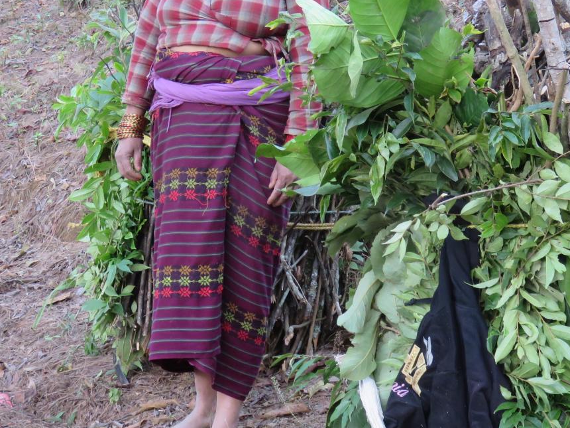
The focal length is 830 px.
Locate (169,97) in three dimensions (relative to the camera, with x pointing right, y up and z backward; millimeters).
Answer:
(-388, 390, -2787)

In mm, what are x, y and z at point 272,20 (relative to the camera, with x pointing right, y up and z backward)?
(-40, 628, -2670)

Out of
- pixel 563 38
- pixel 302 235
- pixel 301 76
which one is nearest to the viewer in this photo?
pixel 563 38

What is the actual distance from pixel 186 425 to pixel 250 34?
1.38 metres

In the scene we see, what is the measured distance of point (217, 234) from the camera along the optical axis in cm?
273

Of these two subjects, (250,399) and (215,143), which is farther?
(250,399)

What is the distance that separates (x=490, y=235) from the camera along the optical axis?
1.97 metres

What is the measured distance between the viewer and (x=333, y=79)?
6.46ft

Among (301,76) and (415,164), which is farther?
(301,76)

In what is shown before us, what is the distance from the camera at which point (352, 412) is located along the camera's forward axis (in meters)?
2.31

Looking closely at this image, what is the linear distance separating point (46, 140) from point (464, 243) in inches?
184

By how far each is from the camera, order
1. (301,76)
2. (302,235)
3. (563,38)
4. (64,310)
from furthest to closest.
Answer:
(64,310), (302,235), (301,76), (563,38)

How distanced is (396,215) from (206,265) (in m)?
0.71

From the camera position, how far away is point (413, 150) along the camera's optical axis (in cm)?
206

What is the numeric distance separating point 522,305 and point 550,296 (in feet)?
0.23

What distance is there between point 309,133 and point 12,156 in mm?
4429

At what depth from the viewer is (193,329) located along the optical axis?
2.71m

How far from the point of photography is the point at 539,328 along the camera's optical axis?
1899mm

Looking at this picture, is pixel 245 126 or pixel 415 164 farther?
pixel 245 126

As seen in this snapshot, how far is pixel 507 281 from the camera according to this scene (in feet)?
6.52

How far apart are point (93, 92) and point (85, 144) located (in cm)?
27

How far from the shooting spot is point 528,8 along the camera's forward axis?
2100 millimetres

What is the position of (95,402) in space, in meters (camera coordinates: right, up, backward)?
(-0.76, -0.75, -3.40)
